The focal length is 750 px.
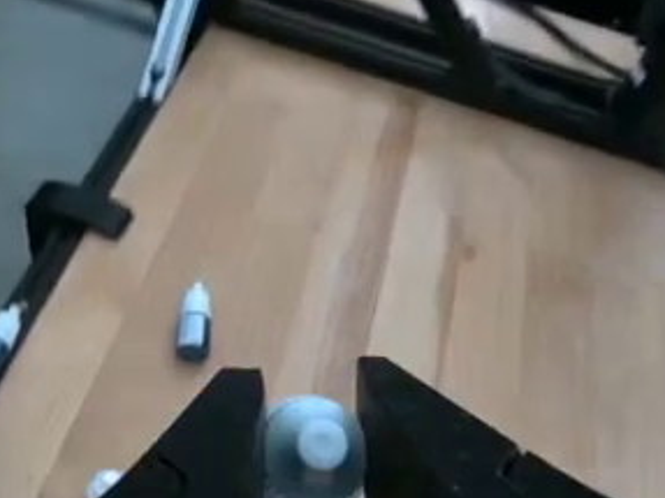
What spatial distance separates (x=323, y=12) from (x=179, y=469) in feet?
1.955

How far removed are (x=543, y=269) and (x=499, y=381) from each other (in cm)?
10.3

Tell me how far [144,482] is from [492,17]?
0.691 meters

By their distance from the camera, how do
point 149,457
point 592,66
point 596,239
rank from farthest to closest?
point 592,66 → point 596,239 → point 149,457

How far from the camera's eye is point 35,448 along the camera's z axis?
1.178ft

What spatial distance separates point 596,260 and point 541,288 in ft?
0.187

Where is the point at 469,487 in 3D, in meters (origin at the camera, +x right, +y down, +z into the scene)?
(0.012, 0.021, 0.068)

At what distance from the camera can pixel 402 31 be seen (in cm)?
63.0

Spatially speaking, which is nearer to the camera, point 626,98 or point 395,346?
point 395,346

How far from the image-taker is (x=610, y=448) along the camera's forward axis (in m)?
0.454

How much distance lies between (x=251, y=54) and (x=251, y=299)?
0.237 meters

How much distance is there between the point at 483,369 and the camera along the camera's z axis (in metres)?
0.464

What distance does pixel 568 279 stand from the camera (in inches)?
20.90

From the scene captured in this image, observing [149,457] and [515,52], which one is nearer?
[149,457]

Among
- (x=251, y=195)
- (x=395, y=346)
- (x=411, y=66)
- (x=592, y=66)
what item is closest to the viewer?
(x=395, y=346)

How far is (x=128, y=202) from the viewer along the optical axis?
0.472 meters

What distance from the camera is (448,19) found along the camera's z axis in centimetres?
57.7

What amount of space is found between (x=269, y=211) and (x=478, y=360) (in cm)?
16.1

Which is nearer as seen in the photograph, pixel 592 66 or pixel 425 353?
pixel 425 353

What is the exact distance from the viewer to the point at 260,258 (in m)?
0.472

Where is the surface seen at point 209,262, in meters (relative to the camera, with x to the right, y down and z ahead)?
(-0.077, 0.009, 0.459)

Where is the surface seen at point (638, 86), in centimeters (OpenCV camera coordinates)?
(22.9, -12.3, 60.6)

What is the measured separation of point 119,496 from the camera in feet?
0.211
